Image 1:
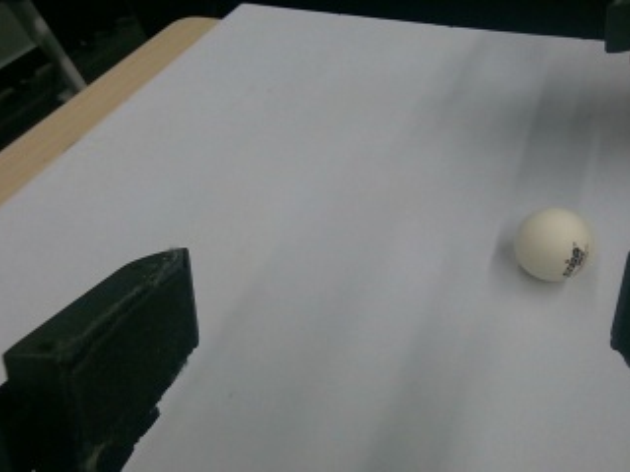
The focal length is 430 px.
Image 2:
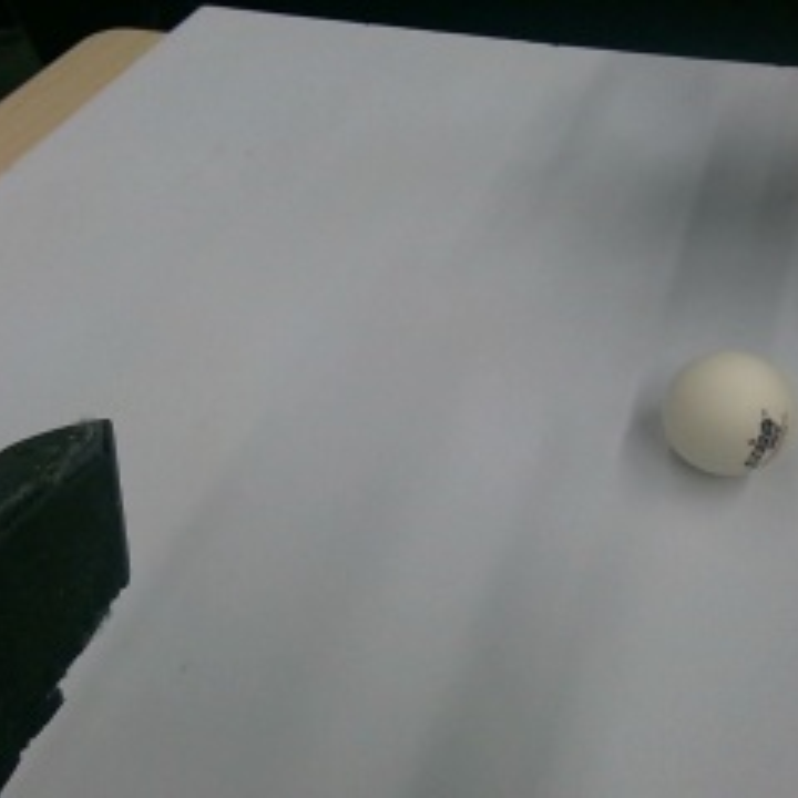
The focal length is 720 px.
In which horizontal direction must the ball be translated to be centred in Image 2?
left
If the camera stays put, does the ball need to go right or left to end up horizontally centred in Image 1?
left
